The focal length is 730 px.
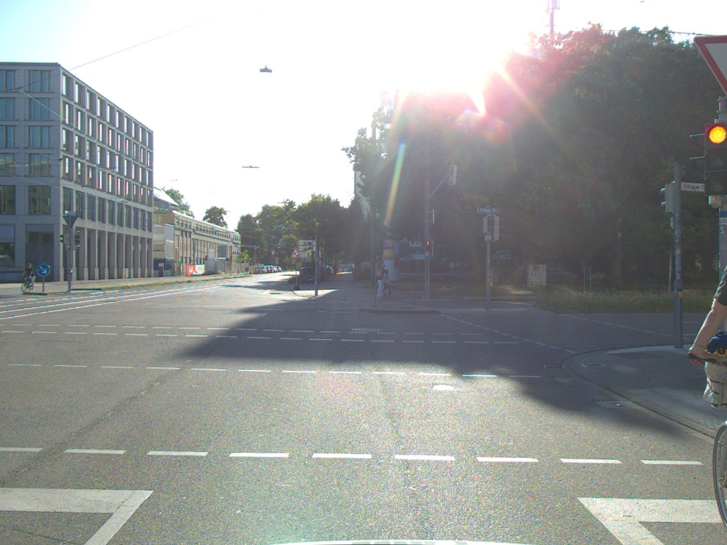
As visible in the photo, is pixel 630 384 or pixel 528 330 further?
pixel 528 330

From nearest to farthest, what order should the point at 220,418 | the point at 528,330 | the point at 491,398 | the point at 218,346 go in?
the point at 220,418
the point at 491,398
the point at 218,346
the point at 528,330

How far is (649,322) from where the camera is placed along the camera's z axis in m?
20.8

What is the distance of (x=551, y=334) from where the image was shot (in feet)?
58.8

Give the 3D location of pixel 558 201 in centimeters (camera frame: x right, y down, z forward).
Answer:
(1128, -391, 4229)

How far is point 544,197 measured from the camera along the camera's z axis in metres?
42.9

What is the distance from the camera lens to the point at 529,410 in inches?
333

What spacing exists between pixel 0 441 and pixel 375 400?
4.10 metres

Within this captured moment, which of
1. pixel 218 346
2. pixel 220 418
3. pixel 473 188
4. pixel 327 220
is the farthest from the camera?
pixel 327 220

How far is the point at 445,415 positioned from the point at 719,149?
429cm

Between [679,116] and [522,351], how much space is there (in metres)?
34.9

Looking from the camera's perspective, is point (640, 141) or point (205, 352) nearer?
point (205, 352)

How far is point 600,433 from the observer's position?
732 cm

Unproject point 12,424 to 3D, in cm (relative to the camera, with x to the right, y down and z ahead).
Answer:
(-345, 142, 726)

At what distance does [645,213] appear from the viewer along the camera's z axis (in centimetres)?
4279

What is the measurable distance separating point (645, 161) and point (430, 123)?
42.4ft

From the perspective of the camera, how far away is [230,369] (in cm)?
1134

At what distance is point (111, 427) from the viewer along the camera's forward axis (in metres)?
7.23

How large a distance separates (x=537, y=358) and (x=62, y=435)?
9098 millimetres

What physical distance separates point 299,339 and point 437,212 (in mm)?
29377

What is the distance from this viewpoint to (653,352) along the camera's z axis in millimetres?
13879

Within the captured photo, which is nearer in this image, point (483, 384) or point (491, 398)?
point (491, 398)

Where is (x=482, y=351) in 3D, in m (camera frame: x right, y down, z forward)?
(2.37, 1.50, 14.59)
